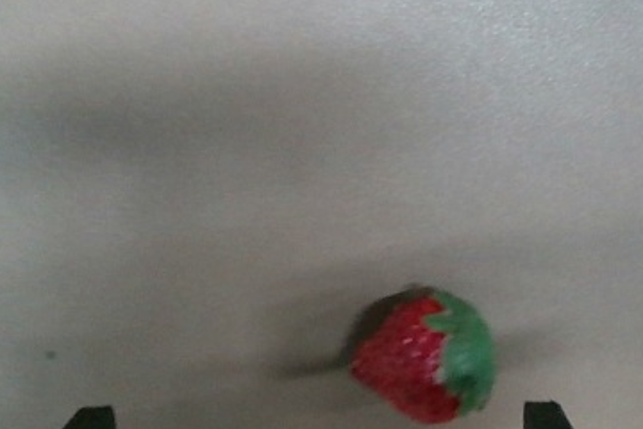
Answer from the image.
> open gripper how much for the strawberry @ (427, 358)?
My estimate is 3 cm.
